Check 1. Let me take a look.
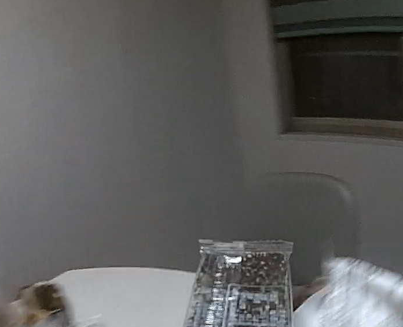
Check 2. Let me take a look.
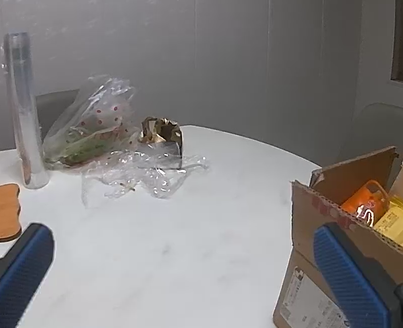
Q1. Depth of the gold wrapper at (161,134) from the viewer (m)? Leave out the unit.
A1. 0.66

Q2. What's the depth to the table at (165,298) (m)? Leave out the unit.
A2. 0.33

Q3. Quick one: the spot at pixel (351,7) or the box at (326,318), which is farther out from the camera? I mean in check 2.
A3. spot at pixel (351,7)

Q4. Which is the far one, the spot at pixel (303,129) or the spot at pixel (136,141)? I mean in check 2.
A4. spot at pixel (303,129)

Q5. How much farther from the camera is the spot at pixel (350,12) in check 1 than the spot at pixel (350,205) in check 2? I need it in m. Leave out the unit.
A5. 1.32

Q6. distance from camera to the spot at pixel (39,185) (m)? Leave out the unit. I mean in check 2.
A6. 0.55

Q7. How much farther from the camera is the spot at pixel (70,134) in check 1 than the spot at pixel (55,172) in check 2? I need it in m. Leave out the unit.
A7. 0.68

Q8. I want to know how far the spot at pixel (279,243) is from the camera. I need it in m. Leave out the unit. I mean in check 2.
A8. 0.43

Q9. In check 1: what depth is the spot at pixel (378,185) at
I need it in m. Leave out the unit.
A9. 1.70

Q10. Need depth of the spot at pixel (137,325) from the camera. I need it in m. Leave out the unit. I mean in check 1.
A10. 0.57

